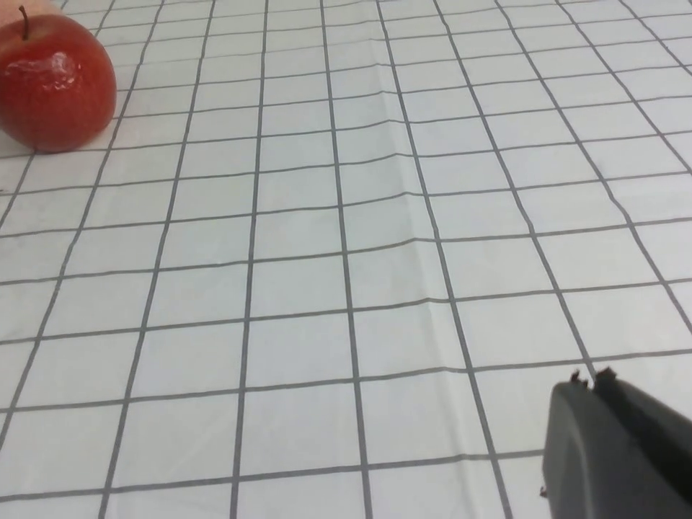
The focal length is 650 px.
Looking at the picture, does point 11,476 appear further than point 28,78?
No

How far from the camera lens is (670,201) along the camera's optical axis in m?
0.348

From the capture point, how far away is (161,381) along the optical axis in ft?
0.930

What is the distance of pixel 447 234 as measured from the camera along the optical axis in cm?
34.2

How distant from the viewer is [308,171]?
1.293 feet

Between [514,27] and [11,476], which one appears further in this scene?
[514,27]

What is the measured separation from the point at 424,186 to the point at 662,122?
155mm

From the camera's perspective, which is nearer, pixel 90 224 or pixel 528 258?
pixel 528 258

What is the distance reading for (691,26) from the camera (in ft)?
1.627

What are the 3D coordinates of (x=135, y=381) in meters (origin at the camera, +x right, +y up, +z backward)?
(-0.092, -0.054, -0.285)

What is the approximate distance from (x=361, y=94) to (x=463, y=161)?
10.8cm

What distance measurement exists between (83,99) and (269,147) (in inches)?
4.53

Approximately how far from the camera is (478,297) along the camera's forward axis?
30.7 cm

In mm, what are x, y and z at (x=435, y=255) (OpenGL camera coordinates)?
(45, 2, -331)

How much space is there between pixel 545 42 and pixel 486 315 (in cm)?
28.2

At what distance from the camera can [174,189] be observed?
39.1cm

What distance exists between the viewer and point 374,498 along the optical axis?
0.237 meters

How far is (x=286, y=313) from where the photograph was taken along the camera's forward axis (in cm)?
30.9

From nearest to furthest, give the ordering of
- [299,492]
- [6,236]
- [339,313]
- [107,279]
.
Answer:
1. [299,492]
2. [339,313]
3. [107,279]
4. [6,236]

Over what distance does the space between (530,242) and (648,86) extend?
18.0 centimetres

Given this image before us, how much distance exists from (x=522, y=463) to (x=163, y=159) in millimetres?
286

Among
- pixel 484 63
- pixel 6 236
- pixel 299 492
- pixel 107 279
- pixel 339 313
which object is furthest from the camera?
pixel 484 63

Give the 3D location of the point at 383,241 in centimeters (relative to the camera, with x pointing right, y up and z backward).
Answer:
(2.0, 0.9, -34.1)
